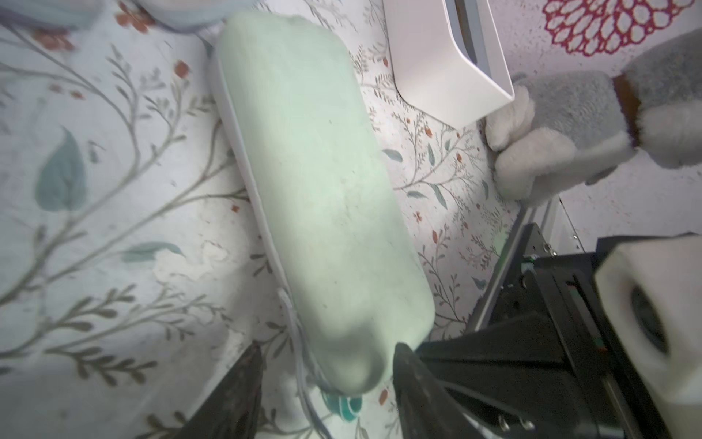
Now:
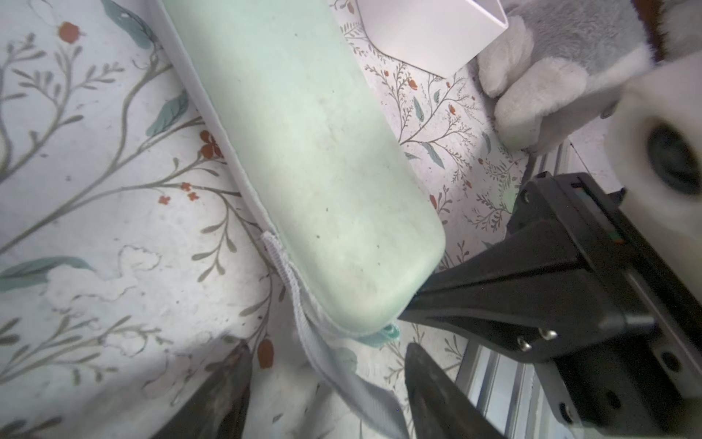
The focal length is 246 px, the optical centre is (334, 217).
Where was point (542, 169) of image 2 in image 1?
[531, 220]
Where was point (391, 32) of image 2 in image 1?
[416, 88]
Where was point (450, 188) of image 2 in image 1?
[450, 226]
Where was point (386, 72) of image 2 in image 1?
[408, 120]
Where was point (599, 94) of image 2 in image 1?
[585, 165]
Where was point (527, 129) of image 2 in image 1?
[522, 185]
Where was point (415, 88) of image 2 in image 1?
[430, 135]
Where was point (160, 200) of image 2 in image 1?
[232, 208]
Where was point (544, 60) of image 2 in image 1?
[541, 129]
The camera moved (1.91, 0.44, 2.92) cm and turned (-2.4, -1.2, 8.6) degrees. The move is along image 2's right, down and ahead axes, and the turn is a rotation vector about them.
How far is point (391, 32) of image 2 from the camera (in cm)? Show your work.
Same point in image 1: (416, 88)
Lens distortion: small, but non-square pixels can throw off triangulation
Estimated depth ≈ 19.8 cm
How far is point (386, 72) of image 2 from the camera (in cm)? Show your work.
Same point in image 1: (408, 120)
Lens distortion: small, but non-square pixels can throw off triangulation
Estimated depth ≈ 20.9 cm
